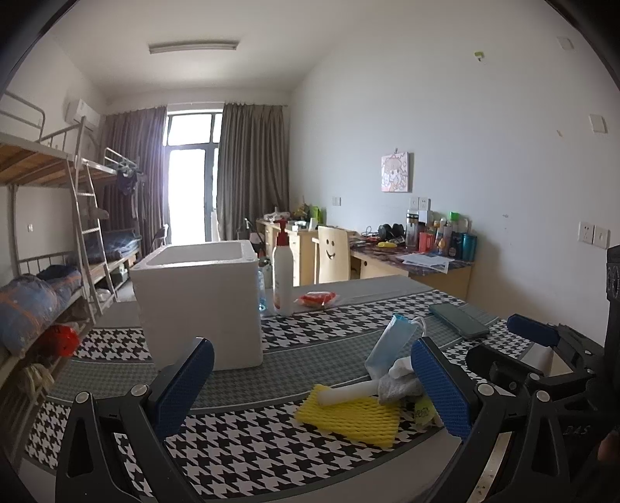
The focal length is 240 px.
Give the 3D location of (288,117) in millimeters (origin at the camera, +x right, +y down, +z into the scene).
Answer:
(-405, -2632, 3514)

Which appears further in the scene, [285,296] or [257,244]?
[257,244]

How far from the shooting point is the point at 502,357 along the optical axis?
0.310ft

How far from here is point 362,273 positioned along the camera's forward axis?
1206 mm

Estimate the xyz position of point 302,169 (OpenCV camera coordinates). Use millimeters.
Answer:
(-130, -1433, 3217)

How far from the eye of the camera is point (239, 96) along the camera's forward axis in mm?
3099

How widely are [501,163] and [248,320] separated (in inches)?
52.82

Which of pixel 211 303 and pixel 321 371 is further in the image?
pixel 321 371

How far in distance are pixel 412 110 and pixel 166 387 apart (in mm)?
1880

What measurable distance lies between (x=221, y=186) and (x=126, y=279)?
201.4 cm

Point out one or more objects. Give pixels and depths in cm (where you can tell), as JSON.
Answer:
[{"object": "white foam box", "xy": [202, 298], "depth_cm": 27.0}, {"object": "yellow net", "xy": [351, 420]}]

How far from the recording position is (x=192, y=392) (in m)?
0.080

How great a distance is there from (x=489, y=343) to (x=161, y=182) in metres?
4.021

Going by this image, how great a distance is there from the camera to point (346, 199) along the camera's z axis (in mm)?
2275

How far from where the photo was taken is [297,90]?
10.329 ft

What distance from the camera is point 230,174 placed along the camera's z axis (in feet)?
11.202

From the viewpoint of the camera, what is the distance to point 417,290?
2.148ft

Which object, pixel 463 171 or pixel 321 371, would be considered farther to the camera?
pixel 463 171
